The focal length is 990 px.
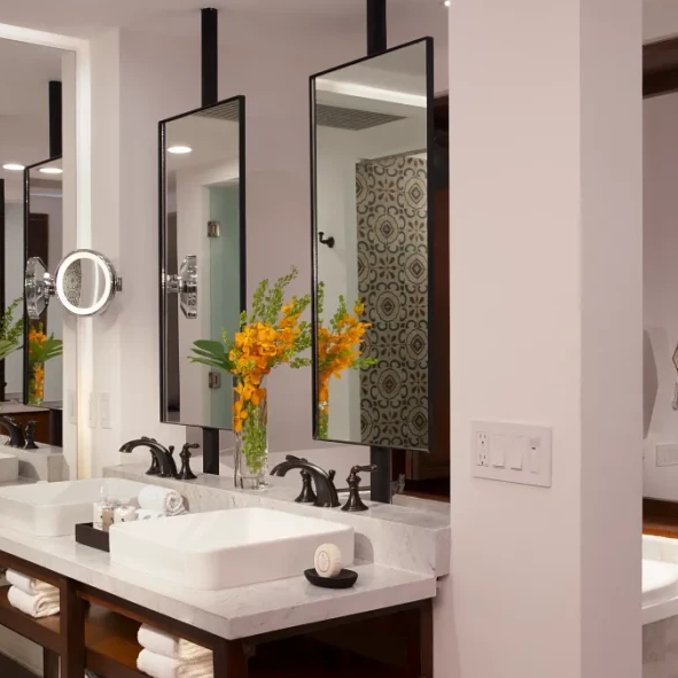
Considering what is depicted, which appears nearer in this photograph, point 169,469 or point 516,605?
point 516,605

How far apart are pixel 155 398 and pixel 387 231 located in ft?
4.23

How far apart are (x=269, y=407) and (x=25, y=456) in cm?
89

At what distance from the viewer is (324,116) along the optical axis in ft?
9.04

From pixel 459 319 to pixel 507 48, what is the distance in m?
0.55

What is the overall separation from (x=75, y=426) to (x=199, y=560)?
163cm

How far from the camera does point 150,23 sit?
3329 mm

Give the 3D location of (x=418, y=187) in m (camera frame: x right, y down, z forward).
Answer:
(0.20, -0.37, 2.45)

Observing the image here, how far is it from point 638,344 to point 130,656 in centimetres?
131

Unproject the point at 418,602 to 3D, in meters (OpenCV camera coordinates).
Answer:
(0.17, 0.56, 2.10)

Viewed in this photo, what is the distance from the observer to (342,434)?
2.66m

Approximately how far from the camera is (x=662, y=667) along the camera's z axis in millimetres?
2705

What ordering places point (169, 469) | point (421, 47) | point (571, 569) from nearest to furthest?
1. point (571, 569)
2. point (421, 47)
3. point (169, 469)

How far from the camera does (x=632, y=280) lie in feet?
6.44

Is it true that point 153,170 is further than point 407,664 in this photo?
Yes

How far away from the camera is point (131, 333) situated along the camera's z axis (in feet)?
11.3

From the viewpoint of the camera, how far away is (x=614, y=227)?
1.92m

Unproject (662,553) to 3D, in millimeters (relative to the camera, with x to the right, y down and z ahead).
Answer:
(1047, 694, 3194)

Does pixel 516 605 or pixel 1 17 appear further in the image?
pixel 1 17

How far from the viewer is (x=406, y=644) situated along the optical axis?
220 cm

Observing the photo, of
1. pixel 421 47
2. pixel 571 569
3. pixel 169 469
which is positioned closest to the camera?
pixel 571 569

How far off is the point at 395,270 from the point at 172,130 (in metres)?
1.23

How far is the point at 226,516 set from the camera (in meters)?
2.56
